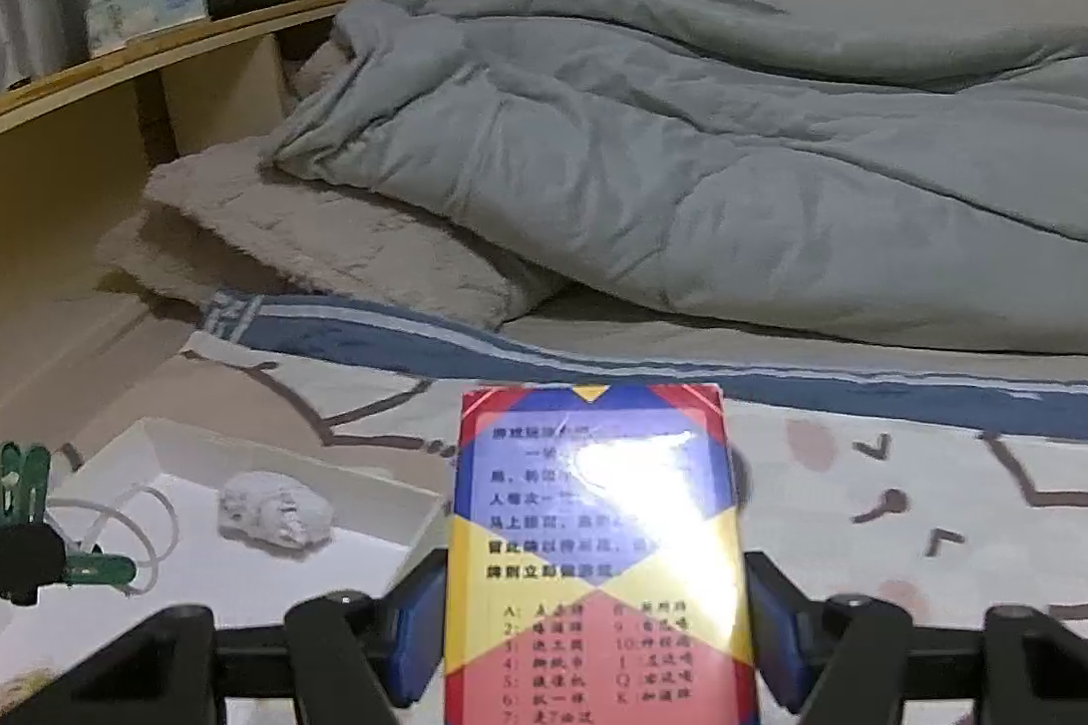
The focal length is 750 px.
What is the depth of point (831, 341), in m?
0.653
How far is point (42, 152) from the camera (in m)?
0.770
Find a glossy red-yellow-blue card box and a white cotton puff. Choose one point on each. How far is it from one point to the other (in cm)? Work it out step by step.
Glossy red-yellow-blue card box: at (596, 614), depth ~ 12.1 cm
White cotton puff: at (280, 511), depth ~ 42.9 cm
Difference across the image ~ 20.4 cm
Depth difference = 42.9 - 12.1 = 30.8 cm
Total distance = sqrt(difference across the image**2 + depth difference**2) = sqrt(20.4**2 + 30.8**2) = 36.9 cm
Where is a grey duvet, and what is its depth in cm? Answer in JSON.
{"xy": [685, 151], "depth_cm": 69.6}
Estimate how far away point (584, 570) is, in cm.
12.6
